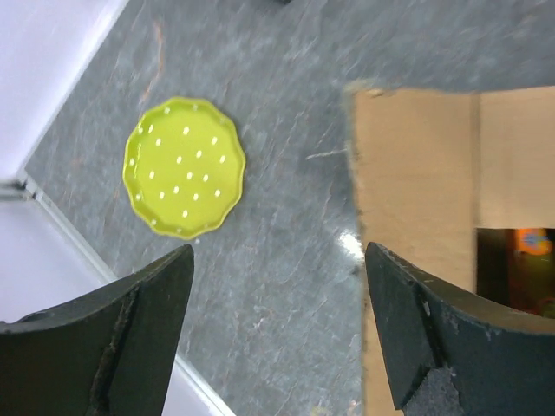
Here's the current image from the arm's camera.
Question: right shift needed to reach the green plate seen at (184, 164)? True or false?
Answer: false

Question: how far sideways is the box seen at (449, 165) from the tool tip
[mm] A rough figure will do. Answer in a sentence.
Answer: The left-right offset of the box seen at (449, 165) with respect to the end effector is 111 mm right.

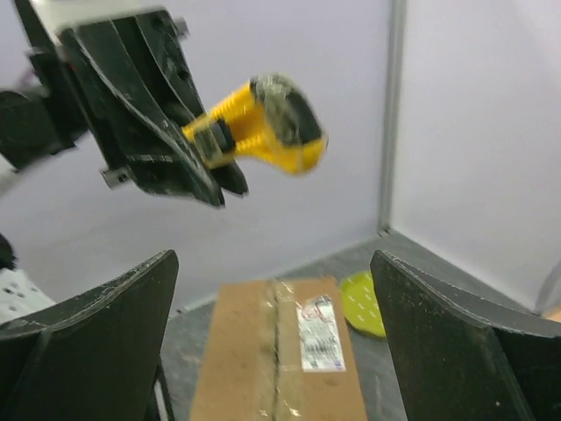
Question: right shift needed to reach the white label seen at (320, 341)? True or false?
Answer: true

